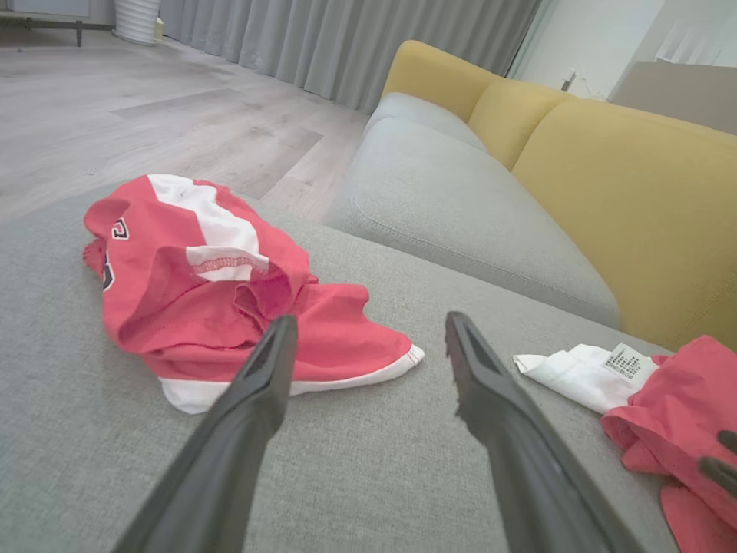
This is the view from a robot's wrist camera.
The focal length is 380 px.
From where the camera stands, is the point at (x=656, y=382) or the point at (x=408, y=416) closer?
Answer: the point at (x=408, y=416)
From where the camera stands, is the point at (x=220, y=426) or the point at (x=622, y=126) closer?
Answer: the point at (x=220, y=426)
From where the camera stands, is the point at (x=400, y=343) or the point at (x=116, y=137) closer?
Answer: the point at (x=400, y=343)
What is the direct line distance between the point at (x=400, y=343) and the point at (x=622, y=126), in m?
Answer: ~1.056 m
